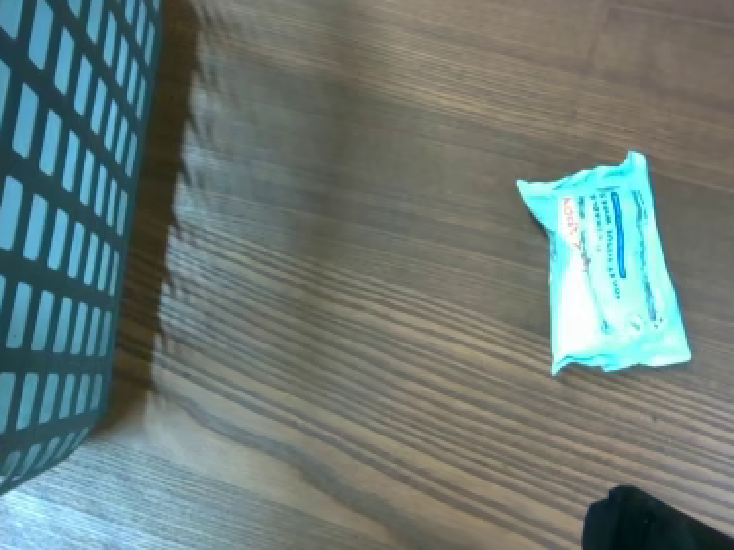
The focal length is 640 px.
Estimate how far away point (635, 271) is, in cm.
35.9
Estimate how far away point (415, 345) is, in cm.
40.0
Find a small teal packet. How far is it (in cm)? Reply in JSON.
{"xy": [619, 331], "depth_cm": 35.4}
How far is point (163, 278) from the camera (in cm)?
42.5
